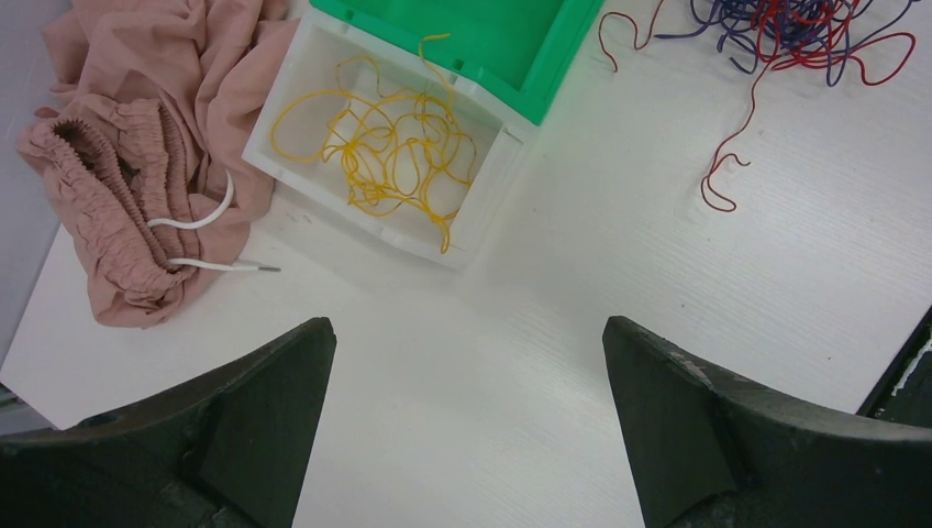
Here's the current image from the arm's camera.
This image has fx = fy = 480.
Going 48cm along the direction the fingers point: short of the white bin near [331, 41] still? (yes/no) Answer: no
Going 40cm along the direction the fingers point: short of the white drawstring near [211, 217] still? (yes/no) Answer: no
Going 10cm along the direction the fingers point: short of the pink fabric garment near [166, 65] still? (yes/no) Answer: yes
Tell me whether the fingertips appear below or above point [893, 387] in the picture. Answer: The fingertips appear above point [893, 387] in the picture.
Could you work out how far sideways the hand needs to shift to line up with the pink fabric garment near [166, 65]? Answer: For the pink fabric garment near [166, 65]: 24.9cm left.
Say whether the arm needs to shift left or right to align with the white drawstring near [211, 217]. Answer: For the white drawstring near [211, 217], it's left.
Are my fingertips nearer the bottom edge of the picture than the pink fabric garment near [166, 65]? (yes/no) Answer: Yes.
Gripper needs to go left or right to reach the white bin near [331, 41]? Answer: I'm going with left.
